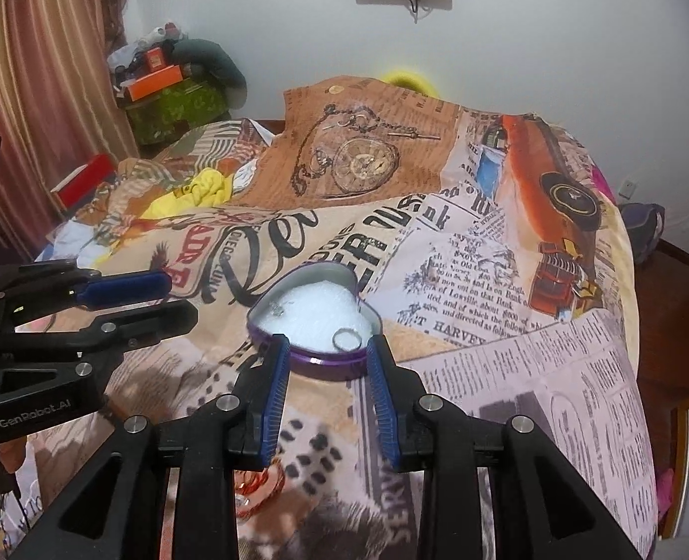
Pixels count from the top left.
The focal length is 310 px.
Prompt: I'd like the distance from the camera to the surface at (272, 185). (in centimetres)
Response: 60.0

Prompt: Please report the distance between the lens and the surface at (470, 348). (in centimetres)
Response: 23.9

Prompt: Would the surface at (411, 47) be farther from the viewpoint than the surface at (109, 422)? Write 1 for yes and 0 for no.
Response: 1

Prompt: Check which of the surface at (184, 261) and the surface at (448, 310) is farther from the camera.
Response: surface at (184, 261)

